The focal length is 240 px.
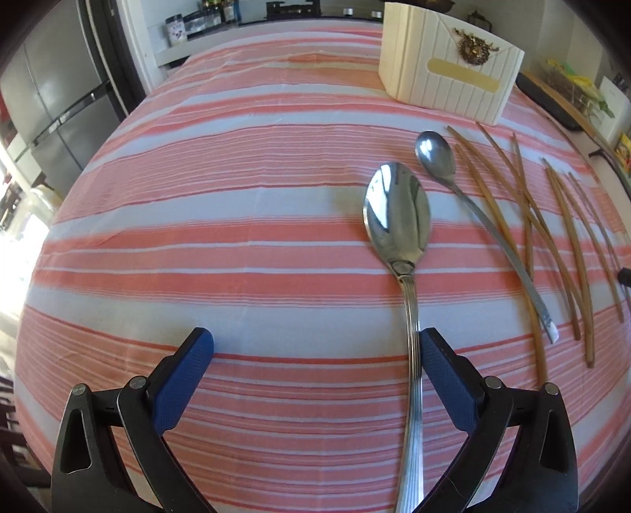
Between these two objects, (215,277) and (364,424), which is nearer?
(364,424)

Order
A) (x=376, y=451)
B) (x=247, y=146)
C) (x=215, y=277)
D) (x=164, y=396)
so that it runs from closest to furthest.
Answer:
(x=164, y=396) < (x=376, y=451) < (x=215, y=277) < (x=247, y=146)

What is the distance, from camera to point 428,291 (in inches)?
4.69

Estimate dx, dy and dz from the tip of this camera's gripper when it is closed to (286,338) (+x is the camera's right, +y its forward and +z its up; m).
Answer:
(-0.013, -0.020, -0.002)

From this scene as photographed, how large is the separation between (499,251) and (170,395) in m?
0.20

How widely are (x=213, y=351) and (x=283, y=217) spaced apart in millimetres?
86

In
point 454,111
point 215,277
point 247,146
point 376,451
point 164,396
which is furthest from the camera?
point 454,111

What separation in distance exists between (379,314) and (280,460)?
0.280 feet

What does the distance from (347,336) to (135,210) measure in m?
0.18

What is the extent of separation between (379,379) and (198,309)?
0.10 m

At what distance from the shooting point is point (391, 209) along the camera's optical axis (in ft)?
0.41

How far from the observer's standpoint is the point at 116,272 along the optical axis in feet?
0.42

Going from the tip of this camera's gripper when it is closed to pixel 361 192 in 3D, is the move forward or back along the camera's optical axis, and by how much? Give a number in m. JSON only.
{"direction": "forward", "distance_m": 0.022}

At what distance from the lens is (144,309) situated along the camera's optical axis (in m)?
0.12

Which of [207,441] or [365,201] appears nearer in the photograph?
[207,441]

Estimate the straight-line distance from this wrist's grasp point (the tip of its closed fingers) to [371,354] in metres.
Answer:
0.04

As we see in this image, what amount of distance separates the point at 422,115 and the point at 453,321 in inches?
8.50

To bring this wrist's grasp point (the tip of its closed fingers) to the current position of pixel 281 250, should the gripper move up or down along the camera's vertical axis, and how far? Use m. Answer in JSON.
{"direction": "up", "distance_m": 0.040}

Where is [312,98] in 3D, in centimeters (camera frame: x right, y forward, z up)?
(-0.1, 22.2, 17.7)

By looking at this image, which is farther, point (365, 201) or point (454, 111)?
point (454, 111)

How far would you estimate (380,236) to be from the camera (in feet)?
0.41

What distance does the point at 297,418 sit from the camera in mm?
92

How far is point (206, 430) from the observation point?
8.7 centimetres

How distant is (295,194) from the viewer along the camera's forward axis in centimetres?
15.3

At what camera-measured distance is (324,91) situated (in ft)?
0.76

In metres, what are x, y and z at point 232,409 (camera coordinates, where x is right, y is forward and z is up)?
(-0.037, 0.093, -0.069)

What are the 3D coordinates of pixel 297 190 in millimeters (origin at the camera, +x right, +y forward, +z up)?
(-11, 154, 46)
